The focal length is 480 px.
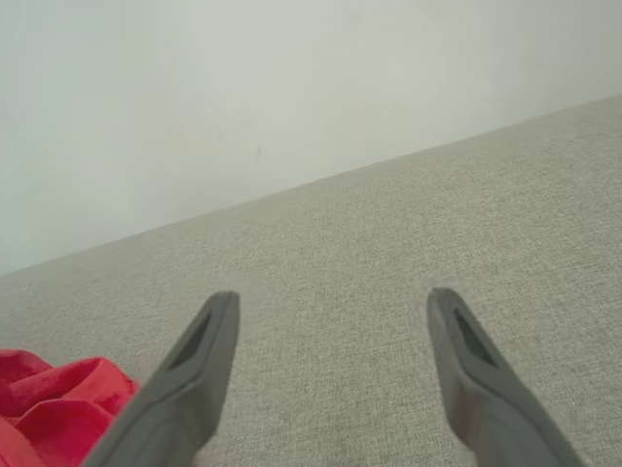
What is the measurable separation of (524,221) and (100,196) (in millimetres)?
544

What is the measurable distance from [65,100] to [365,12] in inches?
13.99

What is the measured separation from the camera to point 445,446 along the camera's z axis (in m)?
0.16

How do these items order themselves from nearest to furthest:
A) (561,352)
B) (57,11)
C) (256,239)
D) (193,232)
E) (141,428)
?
(141,428), (561,352), (256,239), (193,232), (57,11)

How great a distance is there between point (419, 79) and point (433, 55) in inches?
1.08

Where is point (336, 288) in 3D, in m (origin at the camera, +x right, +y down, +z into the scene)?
(0.014, 0.031, 0.261)

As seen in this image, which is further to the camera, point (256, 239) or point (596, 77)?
point (596, 77)

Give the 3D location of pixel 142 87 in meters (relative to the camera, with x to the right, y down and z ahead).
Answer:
(-0.188, -0.162, 0.574)

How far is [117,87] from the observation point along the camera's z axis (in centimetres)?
57.7

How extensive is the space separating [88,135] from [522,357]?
57.3 centimetres

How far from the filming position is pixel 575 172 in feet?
0.95

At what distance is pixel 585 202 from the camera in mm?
258

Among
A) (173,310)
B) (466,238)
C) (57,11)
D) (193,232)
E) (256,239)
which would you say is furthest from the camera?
(57,11)

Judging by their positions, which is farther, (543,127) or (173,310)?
(543,127)

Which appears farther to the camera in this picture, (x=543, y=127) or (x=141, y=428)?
(x=543, y=127)

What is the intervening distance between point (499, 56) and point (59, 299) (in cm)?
48.6

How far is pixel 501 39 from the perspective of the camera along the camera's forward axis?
513 mm

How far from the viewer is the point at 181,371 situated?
0.09 meters

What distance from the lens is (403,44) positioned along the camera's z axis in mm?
527

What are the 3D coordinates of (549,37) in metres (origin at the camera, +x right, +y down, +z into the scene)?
(0.252, -0.207, 0.506)

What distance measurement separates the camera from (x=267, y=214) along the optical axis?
39.3cm

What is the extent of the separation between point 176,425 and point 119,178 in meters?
0.60

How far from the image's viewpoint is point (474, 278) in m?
0.23
